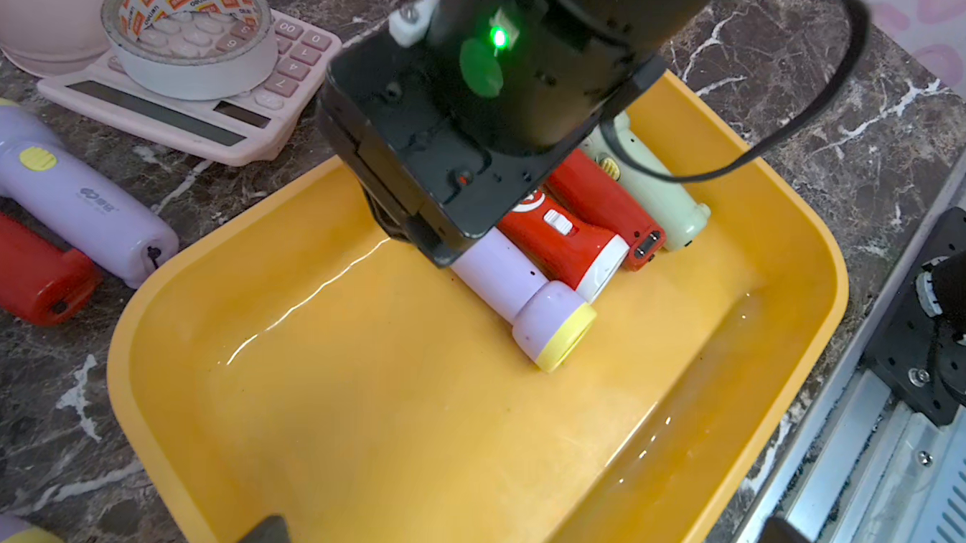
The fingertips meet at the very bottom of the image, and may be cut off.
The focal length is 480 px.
Input: What distance along the pointing axis separates the jaws from the tape roll, in mm? Roughly is fine.
Output: 240
Input: What distance along the pointing axis separates the jaws from the red flashlight seen at (x=32, y=264), in mm? Roughly is fine.
Output: 156
Input: What distance along the pointing axis separates the jaws from the pink calculator, in mm? Roughly is fine.
Output: 236
Input: How much do the fingers need to go left or right to get in line with the red flashlight seen at (x=32, y=264), in mm? Roughly is fine.
Output: left 249
